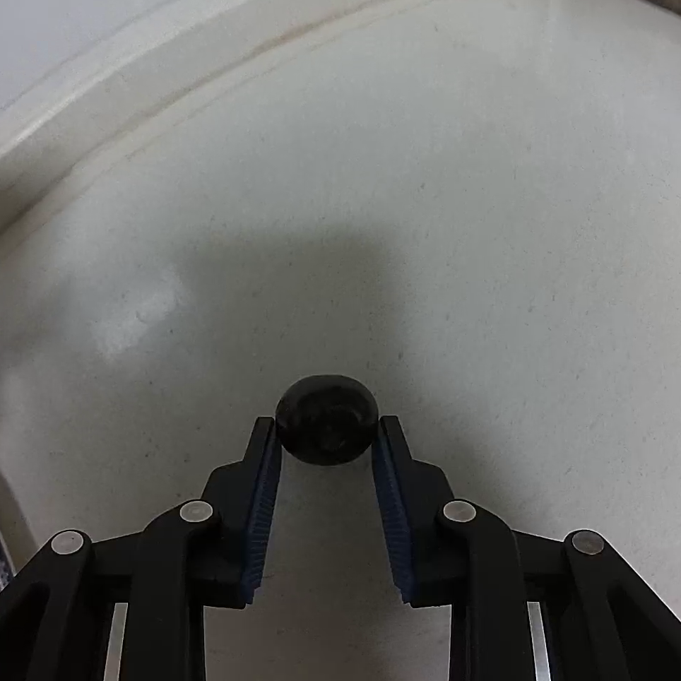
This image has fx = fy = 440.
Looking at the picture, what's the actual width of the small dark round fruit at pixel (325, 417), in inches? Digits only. 1.1
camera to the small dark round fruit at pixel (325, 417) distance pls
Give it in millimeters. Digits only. 109
